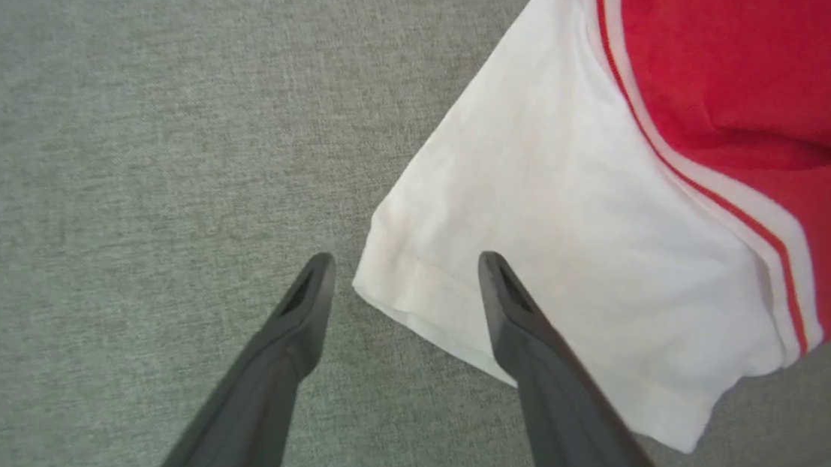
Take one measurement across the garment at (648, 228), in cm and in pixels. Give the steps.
Physical span ≈ 13.5 cm
Endpoints: (461, 94), (812, 346)
Apparent span = sqrt((812 - 461)^2 + (346 - 94)^2) = 432 px
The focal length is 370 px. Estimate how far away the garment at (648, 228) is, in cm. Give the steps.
Distance = focal length * physical span / apparent span = 370 * 13.5 / 432 = 11.6 cm
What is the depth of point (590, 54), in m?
0.120
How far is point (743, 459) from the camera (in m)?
0.131
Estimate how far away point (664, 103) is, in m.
0.117
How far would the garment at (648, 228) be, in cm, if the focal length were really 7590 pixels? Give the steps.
Distance = focal length * physical span / apparent span = 7590 * 13.5 / 432 = 237.2 cm
